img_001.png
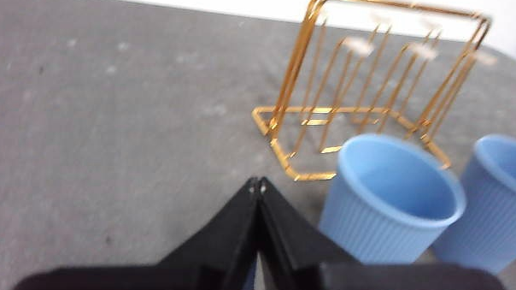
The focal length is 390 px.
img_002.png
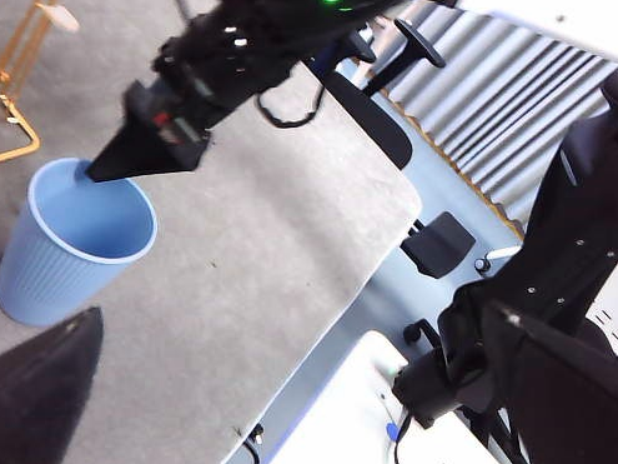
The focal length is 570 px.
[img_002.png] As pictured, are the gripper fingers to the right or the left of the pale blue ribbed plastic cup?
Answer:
right
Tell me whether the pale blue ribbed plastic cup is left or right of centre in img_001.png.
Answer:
right
